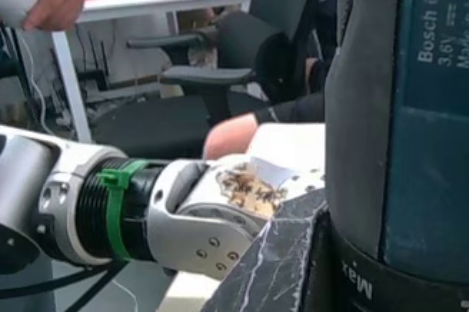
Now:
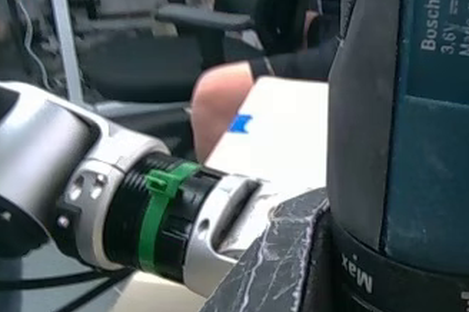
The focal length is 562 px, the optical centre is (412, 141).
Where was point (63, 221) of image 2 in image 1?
moved
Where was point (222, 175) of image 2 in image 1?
moved
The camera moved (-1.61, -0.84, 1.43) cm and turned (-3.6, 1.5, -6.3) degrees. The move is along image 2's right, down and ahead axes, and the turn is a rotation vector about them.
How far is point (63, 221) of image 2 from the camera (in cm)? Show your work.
Same point in image 1: it moved, so can't triangulate
Depth: about 24.7 cm
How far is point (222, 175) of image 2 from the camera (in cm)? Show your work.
Same point in image 1: it moved, so can't triangulate
Depth: about 27.3 cm
